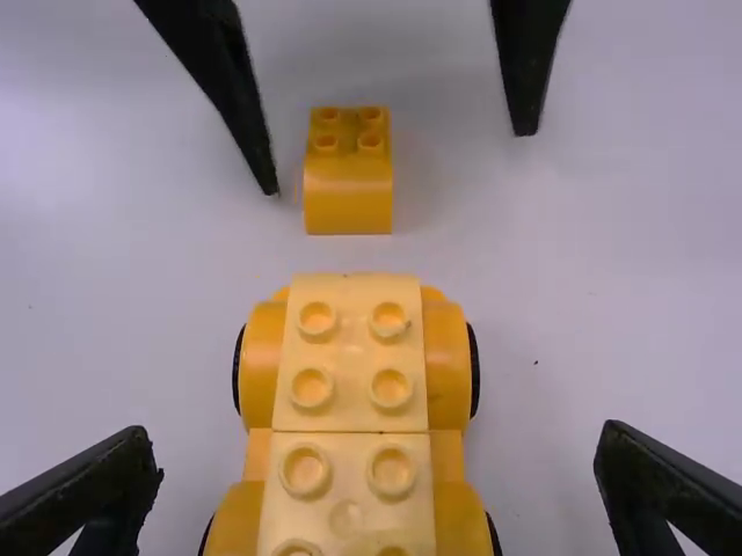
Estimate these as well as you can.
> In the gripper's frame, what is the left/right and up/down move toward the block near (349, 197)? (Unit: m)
0.01 meters left and 0.03 meters up.
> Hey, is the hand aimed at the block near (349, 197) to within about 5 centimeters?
Yes.
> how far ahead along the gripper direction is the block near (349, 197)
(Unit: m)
About 0.09 meters.
